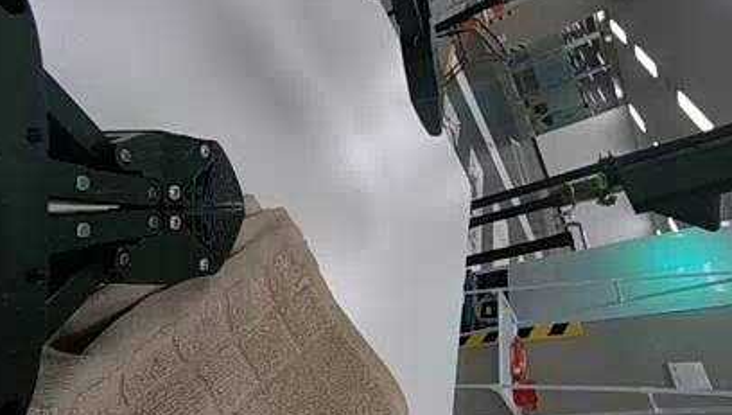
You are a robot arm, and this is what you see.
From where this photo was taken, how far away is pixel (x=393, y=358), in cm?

Estimated at 39.5 centimeters.

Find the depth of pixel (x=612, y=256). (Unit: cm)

The camera is 226.2 centimeters from pixel (x=612, y=256).

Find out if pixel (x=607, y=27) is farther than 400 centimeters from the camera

yes

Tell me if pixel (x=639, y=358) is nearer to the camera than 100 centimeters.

no

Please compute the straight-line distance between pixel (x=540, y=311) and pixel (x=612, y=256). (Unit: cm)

Somewhere around 55.0 centimeters.

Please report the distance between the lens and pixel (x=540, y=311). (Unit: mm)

Roughly 2222 millimeters.

